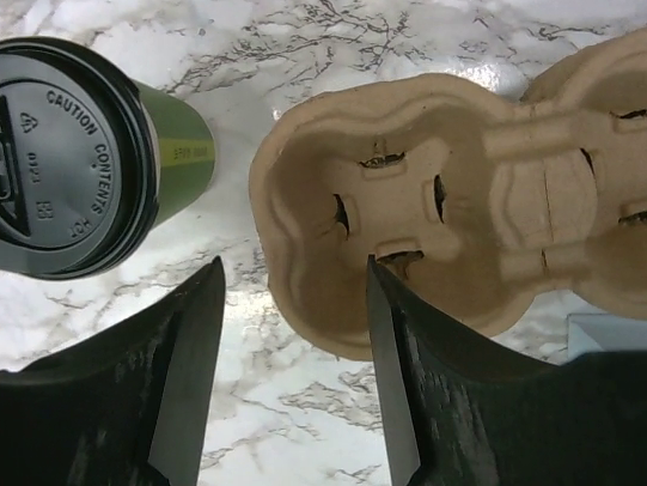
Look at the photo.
Question: Left or right: where is the lid at column 35, row 171 relative to the jaws?
Answer: left

Question: How far does the hand need to go straight ahead to be even with the lid at column 35, row 171? In inches, please. Leave out the unit.
Answer: 1.4

